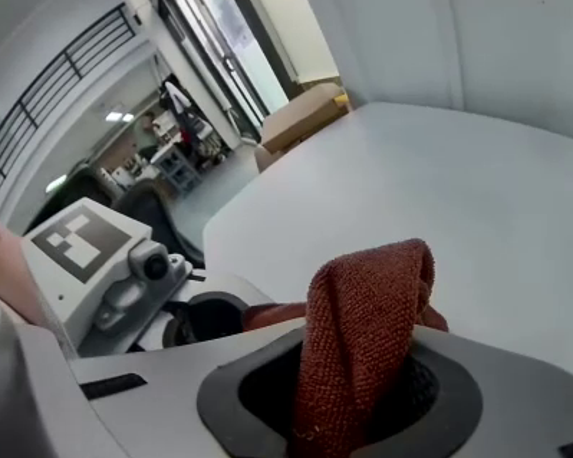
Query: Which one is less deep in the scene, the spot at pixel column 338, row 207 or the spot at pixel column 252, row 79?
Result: Looks like the spot at pixel column 338, row 207.
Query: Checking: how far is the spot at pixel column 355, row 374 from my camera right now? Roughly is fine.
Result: Its depth is about 6 cm.
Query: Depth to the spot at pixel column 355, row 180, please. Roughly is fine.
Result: The depth is 36 cm.
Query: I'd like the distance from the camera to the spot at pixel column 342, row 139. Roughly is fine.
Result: Roughly 48 cm.
